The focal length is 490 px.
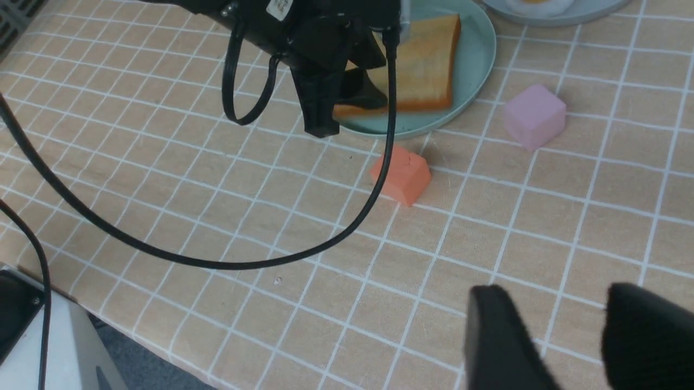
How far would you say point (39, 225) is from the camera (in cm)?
56.9

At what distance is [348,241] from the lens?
17.20 inches

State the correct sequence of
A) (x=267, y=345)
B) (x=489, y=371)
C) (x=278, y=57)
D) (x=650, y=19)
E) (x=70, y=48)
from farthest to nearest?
(x=70, y=48)
(x=650, y=19)
(x=267, y=345)
(x=278, y=57)
(x=489, y=371)

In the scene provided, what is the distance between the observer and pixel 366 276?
0.416 meters

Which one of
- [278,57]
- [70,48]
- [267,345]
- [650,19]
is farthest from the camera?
[70,48]

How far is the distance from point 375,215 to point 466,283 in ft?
0.334

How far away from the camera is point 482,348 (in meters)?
0.090

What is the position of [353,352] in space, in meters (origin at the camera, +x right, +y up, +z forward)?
(-0.003, -0.118, 0.390)

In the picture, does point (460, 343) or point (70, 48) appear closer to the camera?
point (460, 343)

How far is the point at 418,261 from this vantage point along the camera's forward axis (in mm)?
408

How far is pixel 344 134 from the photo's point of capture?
0.495 metres

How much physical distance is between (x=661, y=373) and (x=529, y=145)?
0.352 metres

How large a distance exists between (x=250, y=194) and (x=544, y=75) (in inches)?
11.91

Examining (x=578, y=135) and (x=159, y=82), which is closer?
(x=578, y=135)

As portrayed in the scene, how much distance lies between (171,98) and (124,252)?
0.202m

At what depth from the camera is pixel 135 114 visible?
2.005 feet

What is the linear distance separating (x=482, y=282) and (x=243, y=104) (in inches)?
13.20

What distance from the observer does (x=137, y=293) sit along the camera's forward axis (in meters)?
0.482

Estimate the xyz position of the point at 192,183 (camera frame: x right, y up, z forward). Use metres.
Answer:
(-0.177, 0.022, 0.527)

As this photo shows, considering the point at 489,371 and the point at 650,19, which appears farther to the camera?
the point at 650,19

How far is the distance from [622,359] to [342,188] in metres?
0.374

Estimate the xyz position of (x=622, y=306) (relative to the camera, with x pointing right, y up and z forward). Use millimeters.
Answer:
(53, -20, 99)

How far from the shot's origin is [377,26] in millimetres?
359
